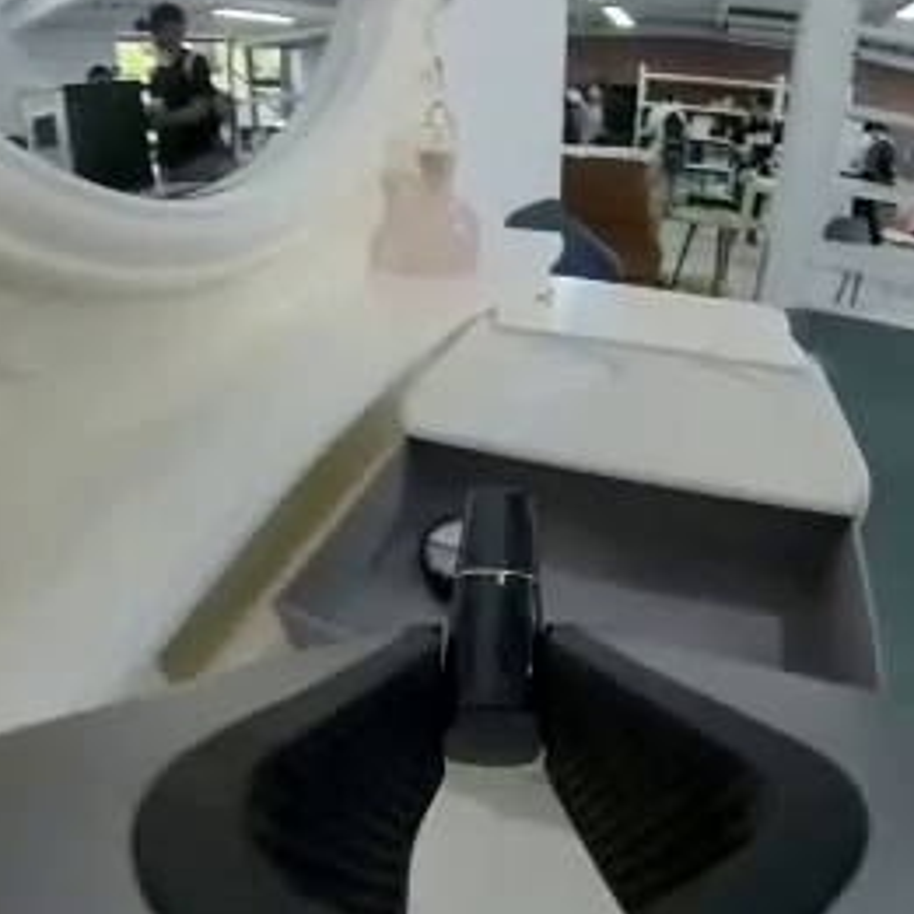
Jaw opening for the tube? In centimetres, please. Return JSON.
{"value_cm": 1.9}
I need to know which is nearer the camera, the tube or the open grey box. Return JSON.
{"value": "tube"}
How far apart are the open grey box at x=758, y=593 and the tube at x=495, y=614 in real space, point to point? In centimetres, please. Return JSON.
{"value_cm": 21.7}
